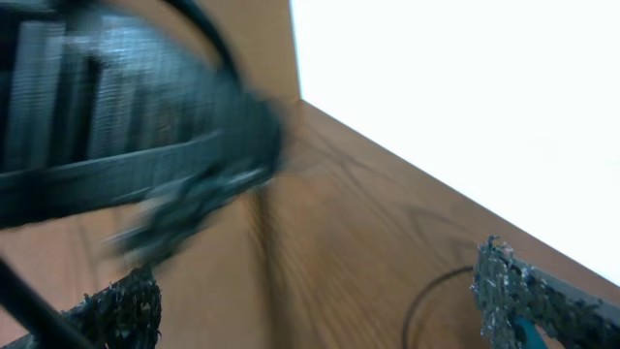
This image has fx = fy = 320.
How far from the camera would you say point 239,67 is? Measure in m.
~0.781 m
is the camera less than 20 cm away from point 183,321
No
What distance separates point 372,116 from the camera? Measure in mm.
~678 mm
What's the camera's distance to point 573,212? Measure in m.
~0.405 m
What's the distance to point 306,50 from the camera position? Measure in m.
~0.796 m
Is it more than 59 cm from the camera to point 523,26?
No
